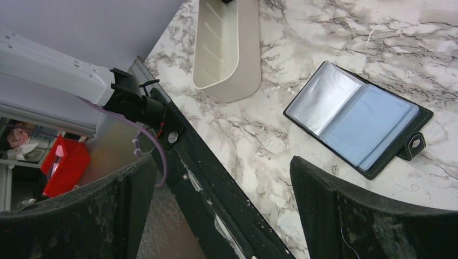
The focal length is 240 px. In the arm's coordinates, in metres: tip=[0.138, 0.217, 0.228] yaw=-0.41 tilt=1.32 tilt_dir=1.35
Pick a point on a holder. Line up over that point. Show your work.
Holder: at (359, 116)
Where the gripper would land: (321, 193)
Error right in the image ~ 0.065 m
Error up in the image ~ 0.091 m
Image right, in the arm's axes = (cos(yaw), sin(yaw)) = (cos(-0.41), sin(-0.41)) = (0.917, -0.399)
Image up, in the arm's axes = (-sin(yaw), cos(yaw)) = (0.399, 0.917)
Move = error right * image right + error up * image up = 0.065 * (0.917, -0.399) + 0.091 * (0.399, 0.917) = (0.096, 0.058) m
Goal = tip + move = (0.138, 0.217) + (0.096, 0.058) = (0.234, 0.275) m
Distance to move = sqrt(0.096**2 + 0.058**2) = 0.112 m
Lined up before the move (within 0.02 m)? 0.112 >= 0.02, so no
